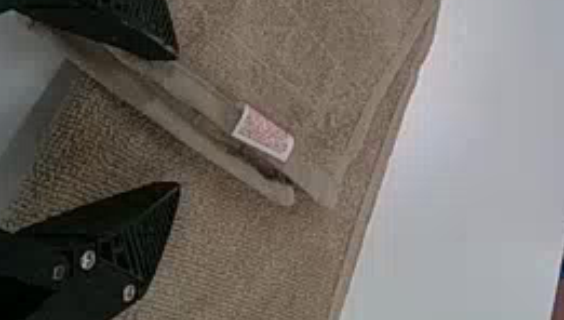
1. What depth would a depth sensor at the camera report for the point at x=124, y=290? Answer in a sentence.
Looking through the camera, the point at x=124, y=290 is about 16.4 cm away.
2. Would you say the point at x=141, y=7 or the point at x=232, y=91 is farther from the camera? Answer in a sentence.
When the point at x=141, y=7 and the point at x=232, y=91 are compared by camera distance, the farther is the point at x=232, y=91.
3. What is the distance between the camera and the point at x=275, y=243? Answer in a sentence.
The image puts the point at x=275, y=243 at a depth of 24.0 cm.
